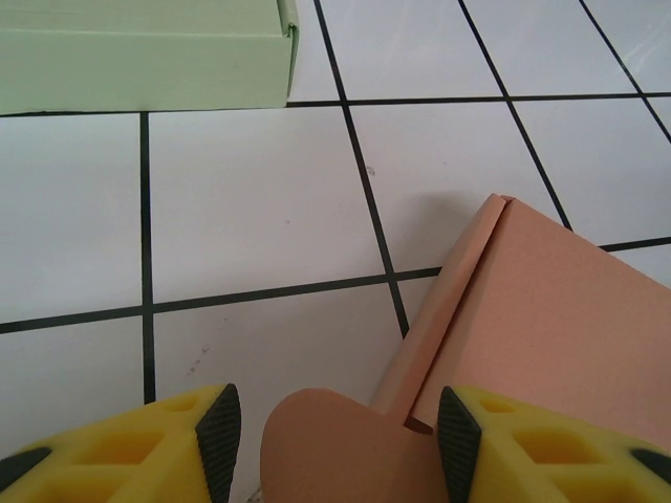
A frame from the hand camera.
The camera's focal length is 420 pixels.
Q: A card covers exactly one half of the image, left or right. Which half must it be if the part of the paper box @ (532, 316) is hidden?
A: right
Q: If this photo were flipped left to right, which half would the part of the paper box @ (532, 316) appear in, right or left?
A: left
